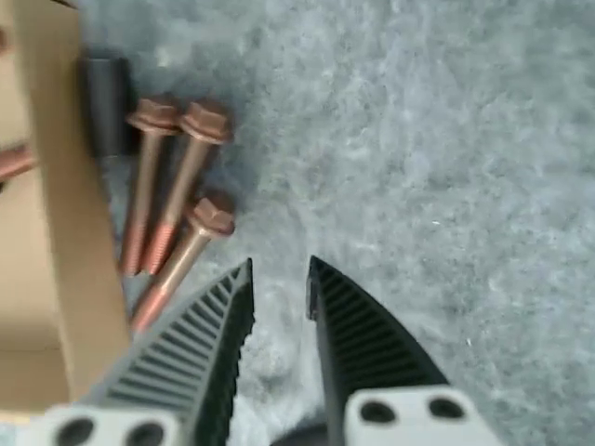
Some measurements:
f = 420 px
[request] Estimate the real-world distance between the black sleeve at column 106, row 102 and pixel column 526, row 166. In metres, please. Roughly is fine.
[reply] 0.16
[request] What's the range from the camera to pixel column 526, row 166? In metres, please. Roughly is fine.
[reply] 0.15
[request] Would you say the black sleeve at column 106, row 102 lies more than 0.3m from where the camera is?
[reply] No
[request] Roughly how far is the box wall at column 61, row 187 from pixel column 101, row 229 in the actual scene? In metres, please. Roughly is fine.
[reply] 0.03
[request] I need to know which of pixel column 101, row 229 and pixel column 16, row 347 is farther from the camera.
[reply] pixel column 16, row 347
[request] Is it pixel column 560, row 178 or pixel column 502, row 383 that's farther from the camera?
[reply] pixel column 502, row 383
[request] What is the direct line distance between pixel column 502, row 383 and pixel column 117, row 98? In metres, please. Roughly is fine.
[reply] 0.19
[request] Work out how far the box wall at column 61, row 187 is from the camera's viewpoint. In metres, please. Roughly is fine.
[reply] 0.16
